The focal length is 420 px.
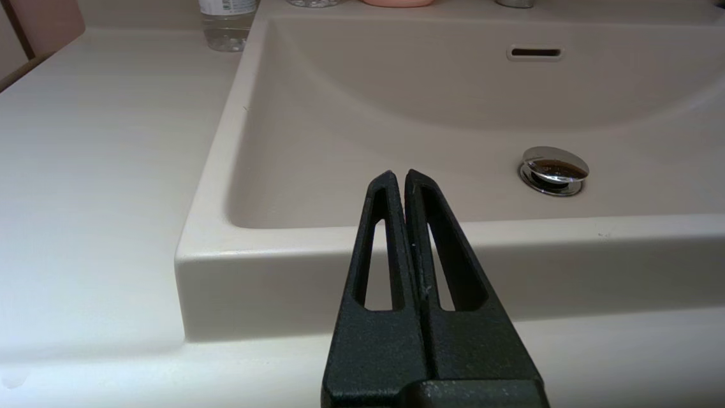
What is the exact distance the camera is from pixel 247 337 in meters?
0.187

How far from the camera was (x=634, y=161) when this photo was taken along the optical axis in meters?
0.439

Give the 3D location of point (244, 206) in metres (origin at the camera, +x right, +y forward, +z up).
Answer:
(-0.058, 0.203, -0.001)

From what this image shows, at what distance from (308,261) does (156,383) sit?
0.084 meters

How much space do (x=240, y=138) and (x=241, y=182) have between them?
0.93 inches

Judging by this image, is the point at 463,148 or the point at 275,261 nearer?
the point at 275,261

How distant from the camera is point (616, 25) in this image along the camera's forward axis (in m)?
0.456

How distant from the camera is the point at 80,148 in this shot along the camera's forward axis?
309 millimetres

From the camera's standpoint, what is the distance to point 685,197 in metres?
0.383

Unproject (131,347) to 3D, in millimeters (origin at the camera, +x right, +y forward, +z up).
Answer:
(-107, 190, -66)

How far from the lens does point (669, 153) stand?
44.2 centimetres

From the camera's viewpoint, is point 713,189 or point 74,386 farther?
point 713,189

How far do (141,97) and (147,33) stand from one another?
162 millimetres

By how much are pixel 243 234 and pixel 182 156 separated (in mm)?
173

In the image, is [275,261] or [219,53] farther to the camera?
[219,53]

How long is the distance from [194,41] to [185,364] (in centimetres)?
40.7

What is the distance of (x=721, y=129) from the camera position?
1.485 ft

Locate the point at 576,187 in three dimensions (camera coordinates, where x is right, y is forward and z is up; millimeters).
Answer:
(210, 410, 16)

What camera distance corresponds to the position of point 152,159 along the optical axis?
30.2 centimetres

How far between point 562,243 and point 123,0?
53.3 centimetres

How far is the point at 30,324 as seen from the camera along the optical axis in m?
0.197

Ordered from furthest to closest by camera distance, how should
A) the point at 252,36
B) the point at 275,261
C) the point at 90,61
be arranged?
the point at 90,61
the point at 252,36
the point at 275,261

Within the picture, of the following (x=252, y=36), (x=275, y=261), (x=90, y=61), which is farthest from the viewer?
(x=90, y=61)
